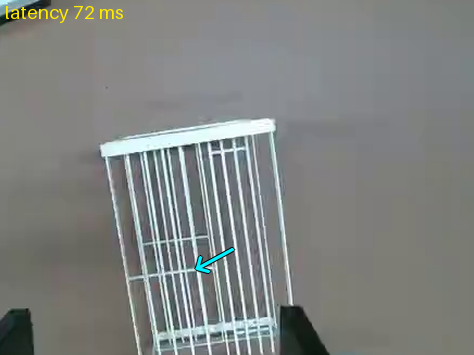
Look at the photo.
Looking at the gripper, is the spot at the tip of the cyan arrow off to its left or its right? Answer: Right
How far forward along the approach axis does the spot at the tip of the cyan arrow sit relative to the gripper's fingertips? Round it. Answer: 36cm
